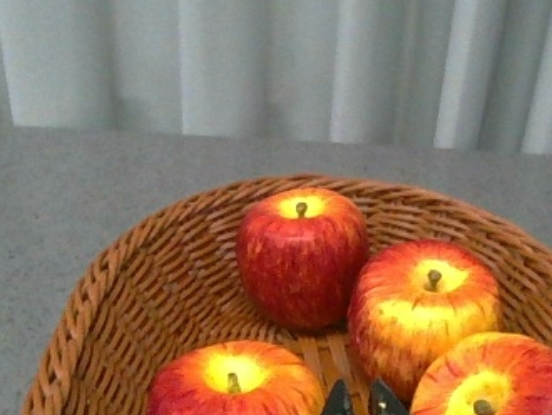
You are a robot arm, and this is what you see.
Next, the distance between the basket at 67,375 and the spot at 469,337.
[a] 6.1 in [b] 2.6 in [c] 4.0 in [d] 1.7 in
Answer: a
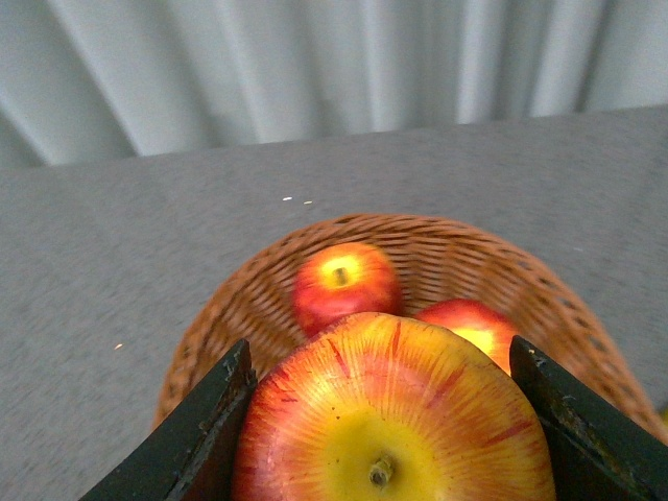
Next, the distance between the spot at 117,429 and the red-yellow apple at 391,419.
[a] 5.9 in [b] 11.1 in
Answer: b
